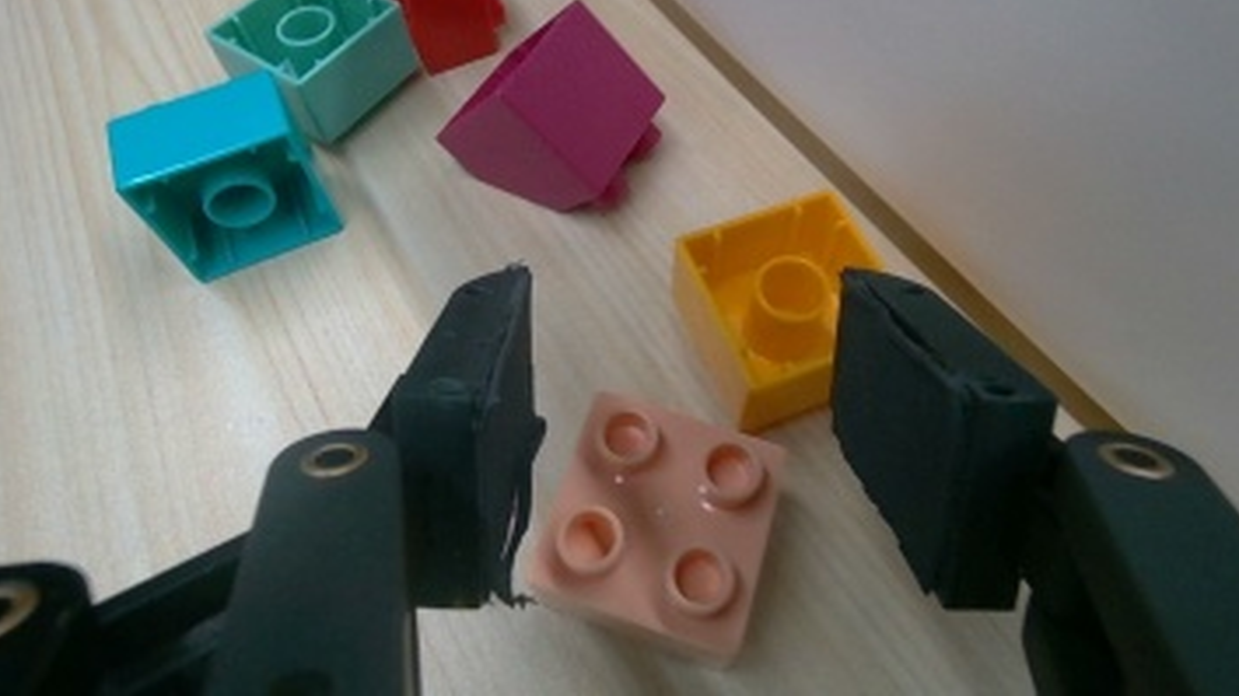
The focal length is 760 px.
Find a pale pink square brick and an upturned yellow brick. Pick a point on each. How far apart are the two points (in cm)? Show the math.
Pale pink square brick: pixel (663, 529), depth ≈ 10.9 cm
Upturned yellow brick: pixel (775, 306), depth ≈ 13.8 cm
Gap in the image plane ≈ 3.8 cm
Depth gap = 13.8 - 10.9 = 2.9 cm
Straight-line distance = sqrt(gap in the image plane^2 + depth gap^2) = sqrt(3.8^2 + 2.9^2) = 4.8 cm
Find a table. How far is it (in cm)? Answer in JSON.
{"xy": [19, 382], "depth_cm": 14.7}
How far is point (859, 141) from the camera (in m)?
0.15
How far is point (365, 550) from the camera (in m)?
0.06
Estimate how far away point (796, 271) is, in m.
0.13
